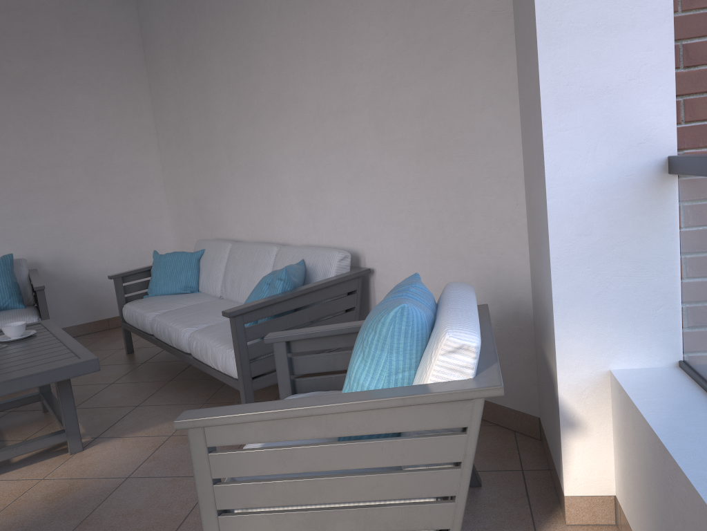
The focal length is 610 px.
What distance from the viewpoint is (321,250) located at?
3249 mm

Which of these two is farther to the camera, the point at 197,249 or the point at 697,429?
the point at 197,249

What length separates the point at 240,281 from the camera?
3896 millimetres

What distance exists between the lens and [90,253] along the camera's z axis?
5.34m

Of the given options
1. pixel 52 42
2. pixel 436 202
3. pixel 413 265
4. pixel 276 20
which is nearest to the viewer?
pixel 436 202

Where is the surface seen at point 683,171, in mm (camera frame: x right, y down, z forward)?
(848, -242, 1575)

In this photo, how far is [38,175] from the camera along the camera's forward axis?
199 inches

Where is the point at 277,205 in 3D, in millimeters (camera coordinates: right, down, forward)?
(-493, -390, 3954)

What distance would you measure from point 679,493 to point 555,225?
777 millimetres

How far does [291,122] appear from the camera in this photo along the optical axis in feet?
11.9

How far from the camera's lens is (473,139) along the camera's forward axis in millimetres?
2487

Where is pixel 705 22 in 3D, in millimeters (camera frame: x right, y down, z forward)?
(929, -640, 1614)

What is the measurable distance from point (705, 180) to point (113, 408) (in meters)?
3.08

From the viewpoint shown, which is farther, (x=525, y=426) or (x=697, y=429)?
(x=525, y=426)

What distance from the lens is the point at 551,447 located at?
7.03 ft

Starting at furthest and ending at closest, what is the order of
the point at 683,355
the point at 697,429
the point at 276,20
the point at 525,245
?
the point at 276,20 → the point at 525,245 → the point at 683,355 → the point at 697,429

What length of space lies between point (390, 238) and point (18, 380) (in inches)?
69.0

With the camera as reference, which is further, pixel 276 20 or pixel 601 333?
pixel 276 20

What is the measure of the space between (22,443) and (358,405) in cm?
206

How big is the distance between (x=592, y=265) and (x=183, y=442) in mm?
2009

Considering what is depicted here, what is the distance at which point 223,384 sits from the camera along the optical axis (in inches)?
143

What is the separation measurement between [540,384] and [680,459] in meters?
1.08

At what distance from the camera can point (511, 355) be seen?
253 cm
